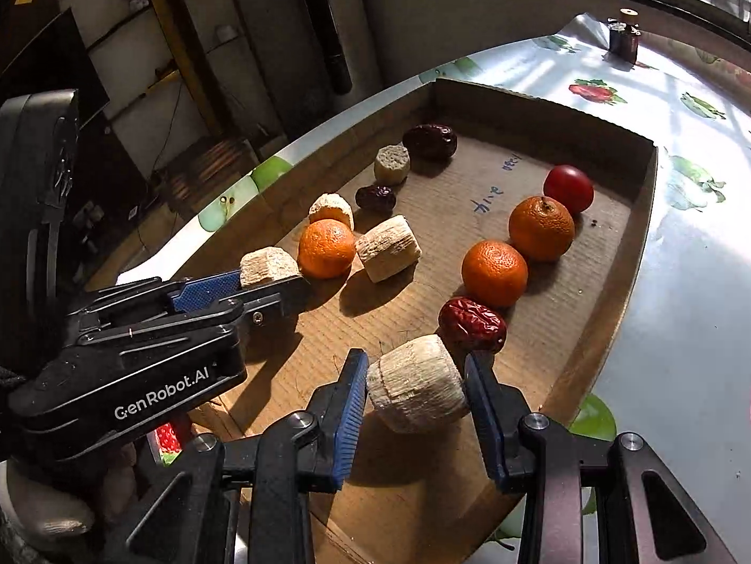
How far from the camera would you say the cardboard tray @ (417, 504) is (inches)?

Around 4.3 inches.

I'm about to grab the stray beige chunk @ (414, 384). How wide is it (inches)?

Just about 1.3 inches.

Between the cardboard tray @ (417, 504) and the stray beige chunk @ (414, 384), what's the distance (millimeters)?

Close to 56 millimeters.

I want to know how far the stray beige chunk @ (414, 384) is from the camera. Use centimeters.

Its depth is about 10.8 centimeters.

